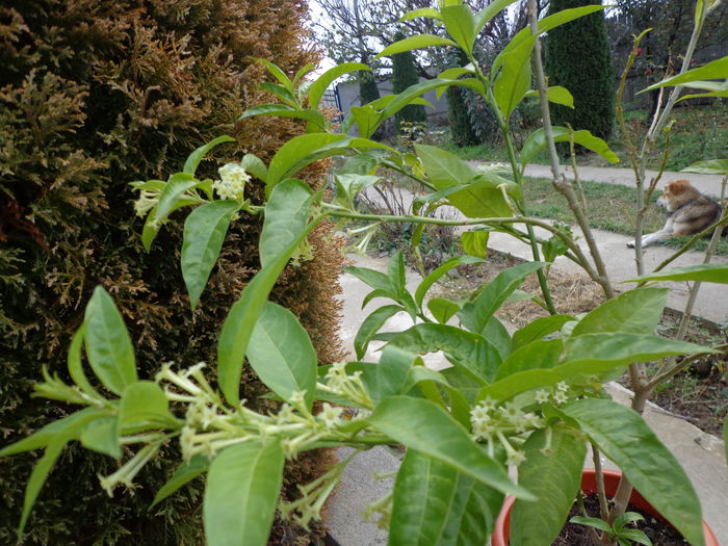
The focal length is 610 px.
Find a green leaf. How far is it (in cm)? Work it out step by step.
Position in the image: (590, 361)
Endpoints: (450, 382), (710, 351)
Size in the image = sqrt((710 - 450)^2 + (382 - 351)^2) = 262 px
True size ≈ 17.8 cm
Depth = focal length * true size / size in the image = 610 * 17.8 / 262 = 41.4 cm
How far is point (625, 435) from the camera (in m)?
0.437
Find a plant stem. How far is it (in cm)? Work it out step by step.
Position in the image: (647, 145)
Endpoints: (614, 519), (705, 7)
Size in the image = sqrt((705 - 614)^2 + (519 - 7)^2) = 520 px
True size ≈ 58.9 cm
Depth = focal length * true size / size in the image = 610 * 58.9 / 520 = 69.1 cm
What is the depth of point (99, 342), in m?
0.415
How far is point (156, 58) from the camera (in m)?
0.806
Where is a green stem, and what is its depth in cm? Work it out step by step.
Position in the image: (518, 179)
Endpoints: (470, 54), (553, 314)
Size in the image = sqrt((553 - 470)^2 + (314 - 54)^2) = 273 px
True size ≈ 30.6 cm
Depth = focal length * true size / size in the image = 610 * 30.6 / 273 = 68.4 cm
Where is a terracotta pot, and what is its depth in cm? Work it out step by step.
Position in the image: (587, 487)
Endpoints: (501, 512), (707, 524)
Size in the image = sqrt((707 - 501)^2 + (524 - 512)^2) = 206 px
True size ≈ 27.3 cm
Depth = focal length * true size / size in the image = 610 * 27.3 / 206 = 80.8 cm
